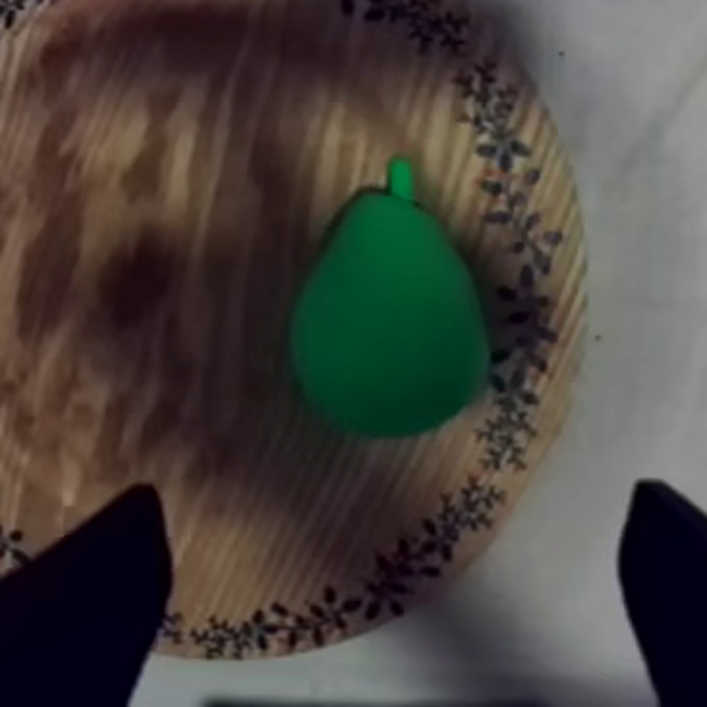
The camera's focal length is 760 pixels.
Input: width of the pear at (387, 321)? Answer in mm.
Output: ~61 millimetres
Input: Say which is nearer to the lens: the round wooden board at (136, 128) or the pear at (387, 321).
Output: the pear
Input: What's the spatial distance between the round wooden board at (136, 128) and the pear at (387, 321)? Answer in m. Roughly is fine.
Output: ~0.12 metres
